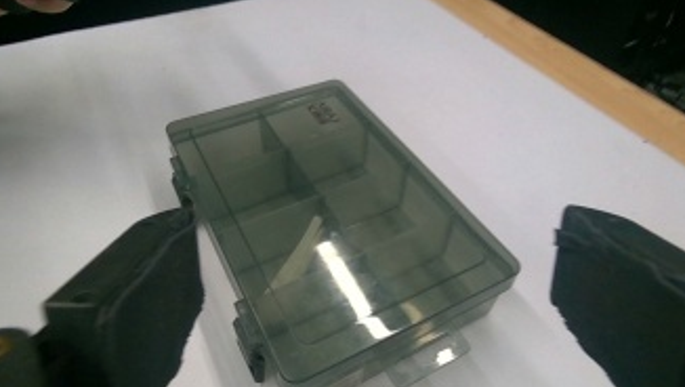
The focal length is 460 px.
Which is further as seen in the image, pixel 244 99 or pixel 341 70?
pixel 341 70

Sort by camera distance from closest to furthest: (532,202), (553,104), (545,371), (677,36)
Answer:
(545,371)
(532,202)
(553,104)
(677,36)

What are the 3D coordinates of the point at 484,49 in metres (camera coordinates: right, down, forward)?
(0.147, -0.149, 0.477)

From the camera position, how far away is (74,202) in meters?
0.31

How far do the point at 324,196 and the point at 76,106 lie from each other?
262mm

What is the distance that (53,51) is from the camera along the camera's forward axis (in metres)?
0.45

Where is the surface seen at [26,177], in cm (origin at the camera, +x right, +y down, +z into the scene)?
(-23.3, -1.2, 33.0)

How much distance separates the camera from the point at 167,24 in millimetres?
498

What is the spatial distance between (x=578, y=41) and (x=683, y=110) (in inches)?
16.21

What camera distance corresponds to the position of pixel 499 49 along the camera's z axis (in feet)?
1.57

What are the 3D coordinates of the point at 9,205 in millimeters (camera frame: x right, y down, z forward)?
(-231, 8, 311)

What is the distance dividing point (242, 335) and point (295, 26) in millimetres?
377

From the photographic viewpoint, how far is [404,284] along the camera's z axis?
22.8 centimetres

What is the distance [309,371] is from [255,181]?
0.416 ft

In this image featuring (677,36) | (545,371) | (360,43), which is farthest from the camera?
(677,36)

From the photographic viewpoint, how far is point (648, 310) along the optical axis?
0.227 ft

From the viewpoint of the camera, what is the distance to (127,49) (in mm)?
458

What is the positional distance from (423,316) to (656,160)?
27.2cm

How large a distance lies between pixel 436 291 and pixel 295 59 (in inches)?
12.05

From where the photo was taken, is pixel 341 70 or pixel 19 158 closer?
pixel 19 158

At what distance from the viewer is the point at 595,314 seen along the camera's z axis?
0.08 meters

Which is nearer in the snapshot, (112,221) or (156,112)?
(112,221)

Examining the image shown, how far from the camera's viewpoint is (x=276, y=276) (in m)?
0.22
